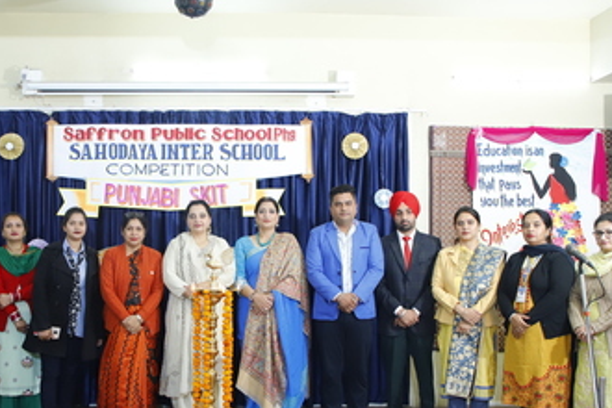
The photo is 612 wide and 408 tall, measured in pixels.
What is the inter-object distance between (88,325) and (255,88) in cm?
210

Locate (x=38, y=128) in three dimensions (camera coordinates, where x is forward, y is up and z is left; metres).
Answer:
(5.13, 0.54, 1.91)

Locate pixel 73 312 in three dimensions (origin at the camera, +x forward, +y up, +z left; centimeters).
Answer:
(415, -63, 136)

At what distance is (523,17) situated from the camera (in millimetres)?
5724

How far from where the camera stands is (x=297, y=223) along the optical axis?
5.28 meters

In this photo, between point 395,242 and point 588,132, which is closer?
point 395,242

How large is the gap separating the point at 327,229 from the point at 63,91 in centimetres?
219

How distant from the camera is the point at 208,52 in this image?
5379mm

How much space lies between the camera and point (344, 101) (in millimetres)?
5481

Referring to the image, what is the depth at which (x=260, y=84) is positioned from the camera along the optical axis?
5.31 m

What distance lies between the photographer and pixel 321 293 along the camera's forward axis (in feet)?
14.0

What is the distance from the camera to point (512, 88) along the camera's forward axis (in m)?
5.70

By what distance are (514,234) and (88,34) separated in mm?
3392

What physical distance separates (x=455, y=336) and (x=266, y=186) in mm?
1806

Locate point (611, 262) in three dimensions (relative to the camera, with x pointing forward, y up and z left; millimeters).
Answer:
(3930, -305, -1532)

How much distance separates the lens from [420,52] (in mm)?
5617

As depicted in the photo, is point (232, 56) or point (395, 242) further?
point (232, 56)

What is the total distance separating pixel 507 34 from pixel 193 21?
2.30 m

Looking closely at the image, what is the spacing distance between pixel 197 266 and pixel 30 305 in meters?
1.02

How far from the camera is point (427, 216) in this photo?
18.0 feet

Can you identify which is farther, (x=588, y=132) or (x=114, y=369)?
(x=588, y=132)
